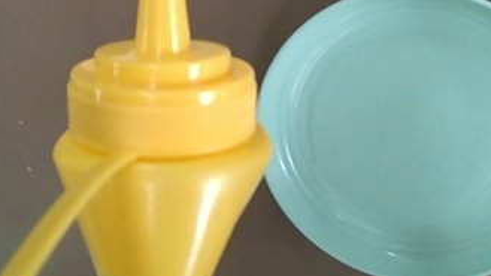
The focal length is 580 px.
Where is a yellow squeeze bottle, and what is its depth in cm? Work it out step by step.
Position in the image: (164, 96)
Opposite edges: (57, 145), (244, 207)
Size in the image = √((244 − 57)² + (207 − 145)²) = 197 px
Real size ≈ 3.9 cm
Distance from the camera = focal length × real size / size in the image = 580 × 3.9 / 197 = 11.5 cm
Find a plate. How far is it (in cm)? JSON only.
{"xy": [423, 117], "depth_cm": 37.1}
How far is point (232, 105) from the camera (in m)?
0.112
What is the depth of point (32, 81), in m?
0.501
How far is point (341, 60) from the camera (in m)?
0.379
